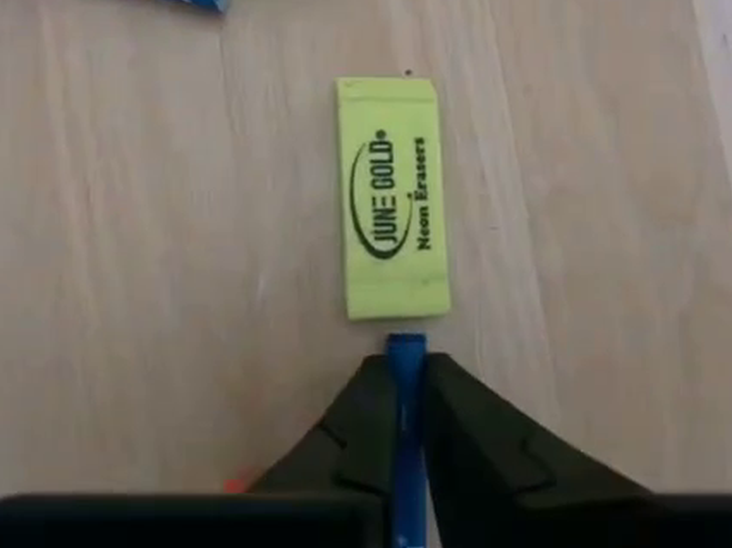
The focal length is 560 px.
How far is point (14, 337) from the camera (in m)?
0.086
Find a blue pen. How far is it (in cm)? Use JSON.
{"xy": [406, 347], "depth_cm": 9.0}
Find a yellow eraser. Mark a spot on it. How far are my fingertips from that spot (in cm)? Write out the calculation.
Where the fingertips would meet: at (403, 378), depth ~ 10.9 cm
Yellow eraser: at (390, 152), depth ~ 9.4 cm
Ahead = object depth - fingertip depth = 9.4 - 10.9 = -1.5 cm
Right of the fingertips ~ -0.4 cm
Down from the fingertips ~ -4.1 cm
Straight-line distance = sqrt(ahead**2 + right**2 + down**2) = sqrt((-1.5)**2 + (-0.4)**2 + (-4.1)**2) = 4.4 cm
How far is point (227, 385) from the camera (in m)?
0.090
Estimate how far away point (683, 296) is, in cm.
10.2
